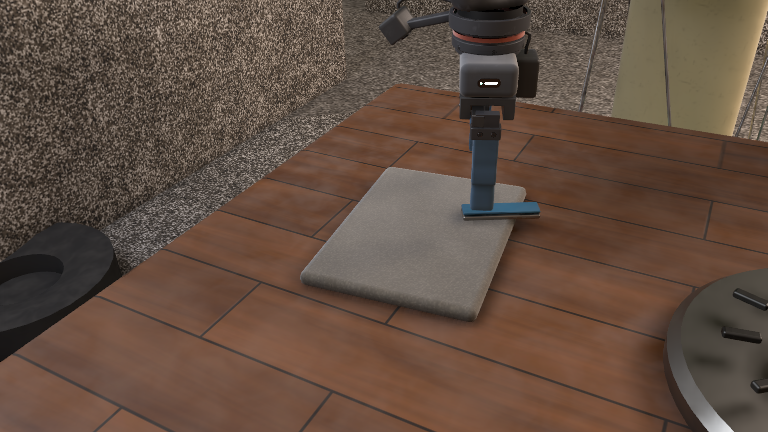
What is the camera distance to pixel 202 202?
2130 mm

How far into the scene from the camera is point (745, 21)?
4.394 feet

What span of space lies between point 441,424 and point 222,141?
2.12 metres

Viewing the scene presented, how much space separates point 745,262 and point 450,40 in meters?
3.16

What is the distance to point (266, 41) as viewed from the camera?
98.48 inches

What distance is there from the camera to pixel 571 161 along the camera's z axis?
75.2 cm

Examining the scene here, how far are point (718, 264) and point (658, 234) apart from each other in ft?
0.20

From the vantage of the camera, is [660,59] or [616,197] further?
[660,59]

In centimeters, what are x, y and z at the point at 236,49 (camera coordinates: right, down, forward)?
(-54.2, -61.2, 236.1)

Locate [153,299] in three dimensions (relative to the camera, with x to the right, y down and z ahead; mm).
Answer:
(-200, 72, 557)

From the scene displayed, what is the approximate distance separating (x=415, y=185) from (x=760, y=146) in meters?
0.43

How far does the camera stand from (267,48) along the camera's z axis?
8.257 ft

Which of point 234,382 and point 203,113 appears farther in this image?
point 203,113

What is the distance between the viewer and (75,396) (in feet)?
1.52

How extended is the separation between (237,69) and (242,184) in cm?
46.9

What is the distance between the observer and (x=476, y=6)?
531 millimetres

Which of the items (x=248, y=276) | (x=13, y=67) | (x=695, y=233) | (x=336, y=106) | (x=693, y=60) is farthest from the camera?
(x=336, y=106)

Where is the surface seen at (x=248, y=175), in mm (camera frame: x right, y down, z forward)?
(-482, -144, 2282)

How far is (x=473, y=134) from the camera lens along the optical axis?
53.8 cm

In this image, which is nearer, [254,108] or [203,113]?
[203,113]

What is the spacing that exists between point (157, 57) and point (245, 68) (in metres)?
0.44

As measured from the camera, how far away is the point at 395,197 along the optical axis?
0.67 metres

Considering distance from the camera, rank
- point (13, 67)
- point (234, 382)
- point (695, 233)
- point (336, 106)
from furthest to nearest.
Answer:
point (336, 106)
point (13, 67)
point (695, 233)
point (234, 382)
